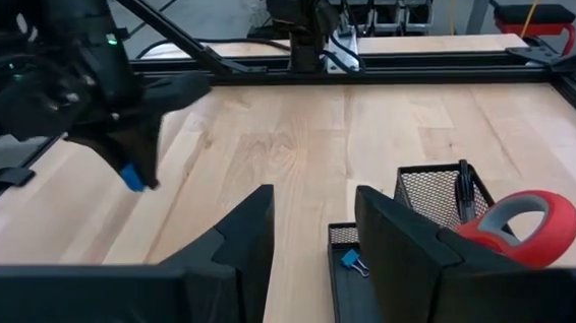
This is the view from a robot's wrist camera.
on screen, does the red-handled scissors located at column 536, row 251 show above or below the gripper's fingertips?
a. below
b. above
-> a.
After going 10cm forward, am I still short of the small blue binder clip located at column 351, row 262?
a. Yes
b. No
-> a.
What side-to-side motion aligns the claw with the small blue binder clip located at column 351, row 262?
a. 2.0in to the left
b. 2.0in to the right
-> b.
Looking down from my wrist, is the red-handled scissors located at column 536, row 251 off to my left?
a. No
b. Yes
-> a.
